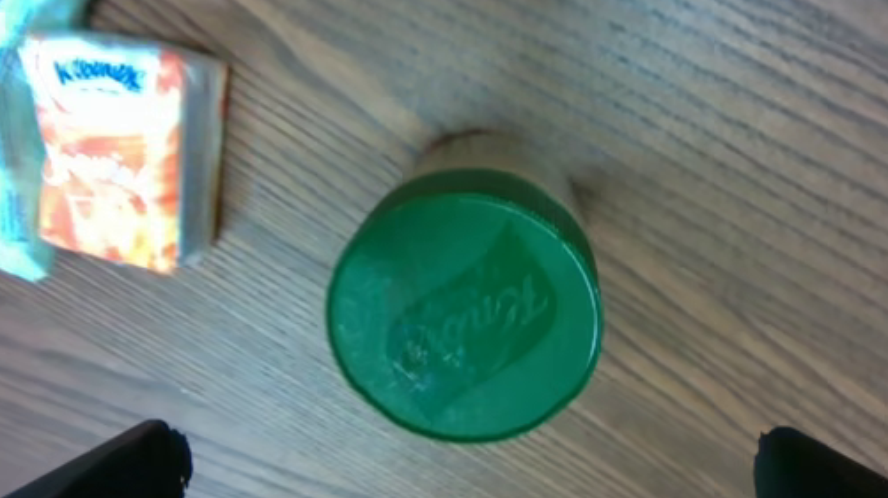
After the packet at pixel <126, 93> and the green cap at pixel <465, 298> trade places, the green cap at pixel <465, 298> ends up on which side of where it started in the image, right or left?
left
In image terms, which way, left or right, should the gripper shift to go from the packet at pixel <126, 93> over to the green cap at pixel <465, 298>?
right
